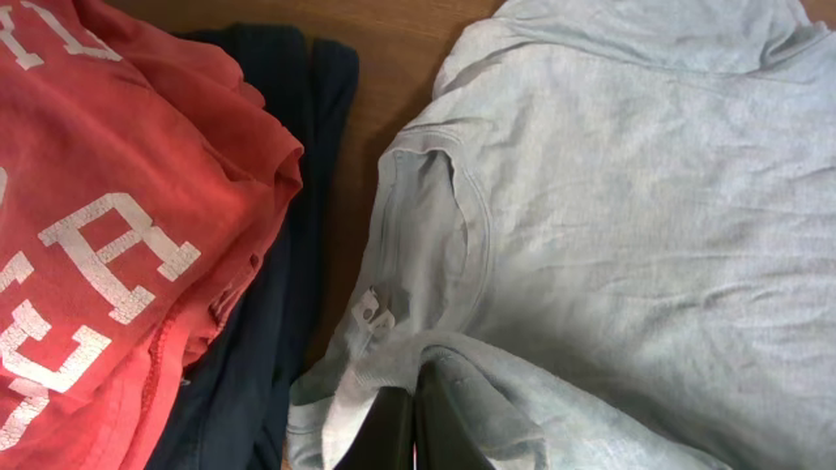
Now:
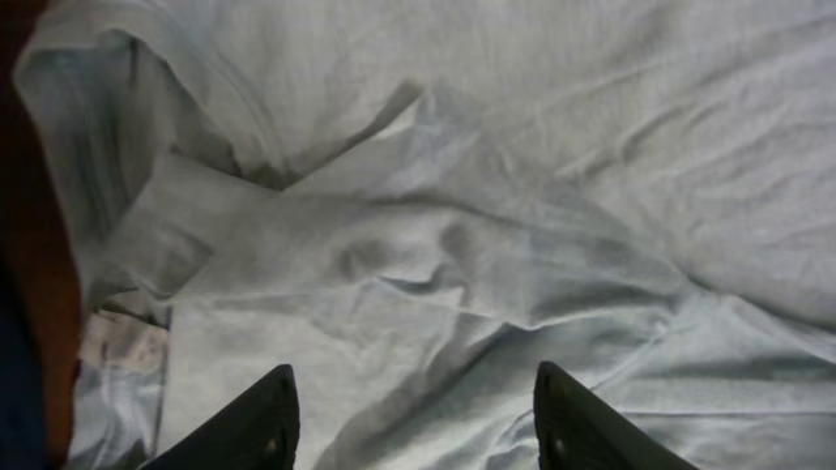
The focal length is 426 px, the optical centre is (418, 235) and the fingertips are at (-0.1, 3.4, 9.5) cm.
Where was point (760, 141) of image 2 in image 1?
[805, 325]
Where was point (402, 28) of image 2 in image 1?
[583, 189]
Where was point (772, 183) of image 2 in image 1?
[810, 356]
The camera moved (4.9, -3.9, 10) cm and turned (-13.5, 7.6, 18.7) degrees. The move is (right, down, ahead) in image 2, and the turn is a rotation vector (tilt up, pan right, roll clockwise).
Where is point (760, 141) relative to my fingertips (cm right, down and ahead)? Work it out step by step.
Same point in image 1: (805, 325)
Lens distortion: small
Without the rotation = (805, 325) rotated by (13.5, -7.6, -18.7) degrees = (709, 113)
Shift in x = 709 − 760 = -51 px
Pixels from centre = 709 − 418 = 291 px
Depth = (focal length × move right − pixels from centre × move ahead) / shift = (426 × 4.9 − 291 × 10) / (-51) = (2087.4 − 2910) / (-51) = -822.6 / (-51) = 16.1 cm
Right of the camera ≈ 13.2 cm
Down from the camera ≈ -3.6 cm
From the fingertips = (right, down, depth) − fingertips = (13.2, -3.6, 16.1) − (-0.1, 3.4, 9.5) = (13.3, -7.0, 6.6) cm
Would the fingertips close on that exact spot? no
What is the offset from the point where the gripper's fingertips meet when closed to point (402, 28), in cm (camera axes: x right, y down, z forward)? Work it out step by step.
Same point in image 1: (583, 189)
Lens distortion: small
Without the rotation = (583, 189) rotated by (13.5, -7.6, -18.7) degrees = (490, 44)
Shift in x = 490 − 402 = 88 px
Pixels from centre = 490 − 418 = 72 px
Depth = (focal length × move right − pixels from centre × move ahead) / shift = (426 × 4.9 − 72 × 10) / 88 = (2087.4 − 720) / 88 = 1367.4 / 88 = 15.5 cm
Right of the camera = (x − centre x) × depth / focal length = (402 − 418) × 15.5 / 426 = -0.6 cm
Down from the camera = (y − centre y) × depth / focal length = (28 − 235) × 15.5 / 426 = -7.5 cm
From the fingertips = (right, down, depth) − fingertips = (-0.6, -7.5, 15.5) − (-0.1, 3.4, 9.5) = (-0.5, -10.9, 6.0) cm
Would the fingertips close on that exact spot? no
